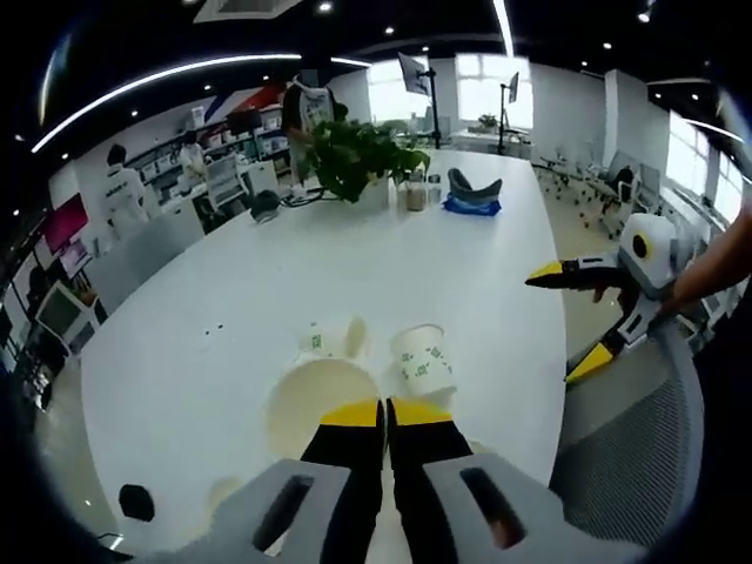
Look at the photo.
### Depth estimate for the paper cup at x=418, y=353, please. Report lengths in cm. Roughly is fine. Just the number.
28

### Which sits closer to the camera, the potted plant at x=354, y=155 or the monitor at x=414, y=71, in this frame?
potted plant

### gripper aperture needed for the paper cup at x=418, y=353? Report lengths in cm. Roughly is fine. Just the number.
6

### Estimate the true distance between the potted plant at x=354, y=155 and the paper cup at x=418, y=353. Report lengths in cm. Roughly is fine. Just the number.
54

